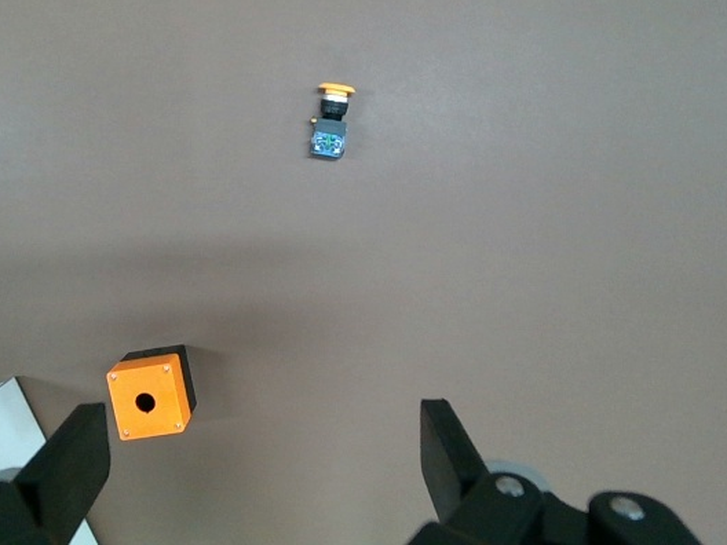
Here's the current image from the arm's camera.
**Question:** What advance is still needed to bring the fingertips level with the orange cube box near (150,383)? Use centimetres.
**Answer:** Something like 38.5 cm.

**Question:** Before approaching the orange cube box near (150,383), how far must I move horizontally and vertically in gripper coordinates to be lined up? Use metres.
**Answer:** Move the gripper 0.143 m to the left and 0.163 m down.

